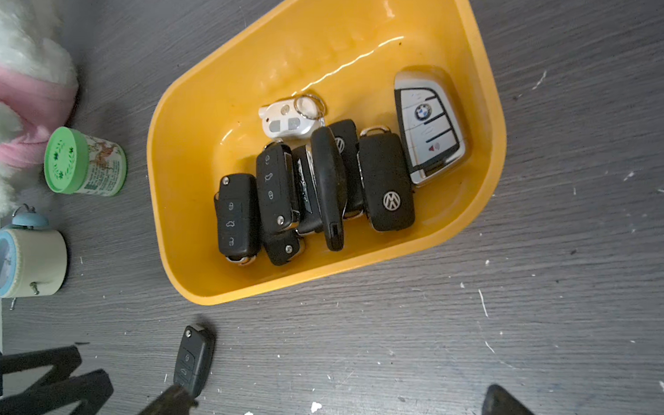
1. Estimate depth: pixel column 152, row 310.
0.350 metres.
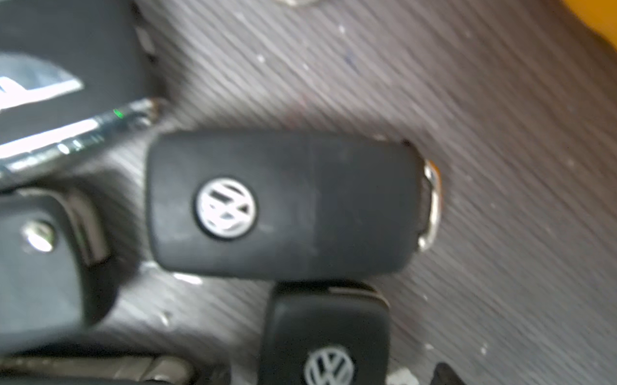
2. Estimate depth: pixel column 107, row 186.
0.087 metres.
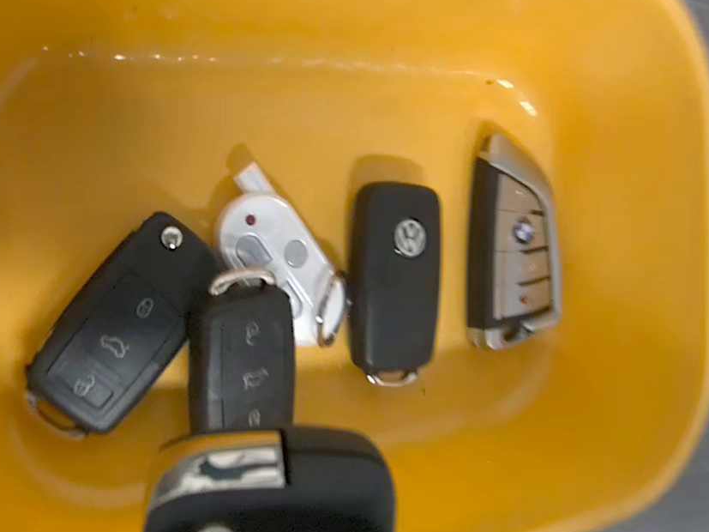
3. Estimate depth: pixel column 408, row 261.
0.205 metres.
